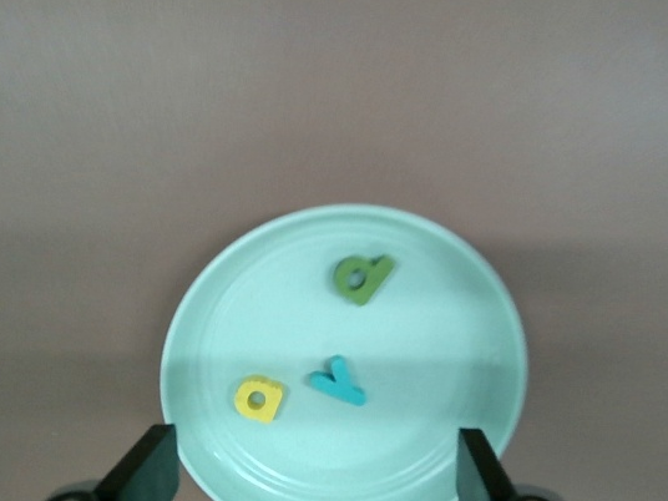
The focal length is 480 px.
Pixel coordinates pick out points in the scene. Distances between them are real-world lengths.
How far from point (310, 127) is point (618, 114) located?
173 millimetres

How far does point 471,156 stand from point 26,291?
257 millimetres

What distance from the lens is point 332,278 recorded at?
0.269m

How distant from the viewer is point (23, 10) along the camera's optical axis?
245mm

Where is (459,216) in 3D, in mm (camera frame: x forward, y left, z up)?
(272, -71, 19)

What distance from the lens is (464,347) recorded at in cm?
27.7

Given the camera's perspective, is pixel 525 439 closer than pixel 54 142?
No

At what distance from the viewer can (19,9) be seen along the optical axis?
0.804 feet

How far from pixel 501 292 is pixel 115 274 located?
0.211 m

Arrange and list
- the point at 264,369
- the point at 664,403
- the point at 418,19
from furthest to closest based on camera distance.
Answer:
the point at 664,403 → the point at 264,369 → the point at 418,19

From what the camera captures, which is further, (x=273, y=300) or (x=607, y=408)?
(x=607, y=408)

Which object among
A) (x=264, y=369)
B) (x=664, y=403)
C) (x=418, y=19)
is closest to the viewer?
(x=418, y=19)

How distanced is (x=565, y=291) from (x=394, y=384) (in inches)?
4.59

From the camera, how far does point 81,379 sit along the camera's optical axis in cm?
28.1

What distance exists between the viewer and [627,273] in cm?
28.2

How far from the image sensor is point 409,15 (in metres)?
0.252

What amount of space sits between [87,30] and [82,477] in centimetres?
25.4

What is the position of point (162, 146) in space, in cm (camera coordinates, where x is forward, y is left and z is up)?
(25.9, 9.0, 5.5)

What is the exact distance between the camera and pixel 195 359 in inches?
10.43

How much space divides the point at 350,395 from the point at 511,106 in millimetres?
187

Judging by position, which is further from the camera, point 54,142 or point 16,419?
point 16,419

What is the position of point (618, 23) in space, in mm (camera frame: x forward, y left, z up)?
(257, -155, 124)

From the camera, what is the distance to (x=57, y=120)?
255mm
